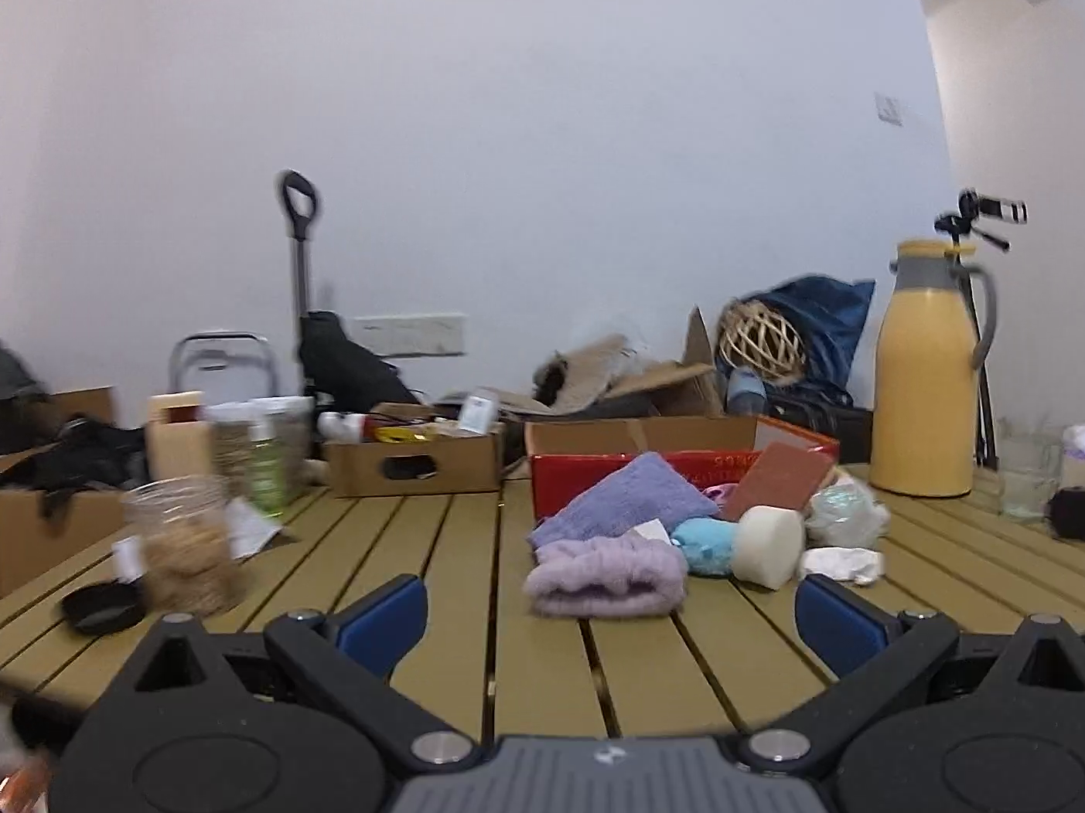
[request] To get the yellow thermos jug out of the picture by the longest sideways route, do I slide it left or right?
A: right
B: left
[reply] B
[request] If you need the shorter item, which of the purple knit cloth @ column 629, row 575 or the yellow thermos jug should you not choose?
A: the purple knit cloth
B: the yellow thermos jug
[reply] B
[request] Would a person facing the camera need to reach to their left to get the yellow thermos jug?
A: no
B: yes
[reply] B
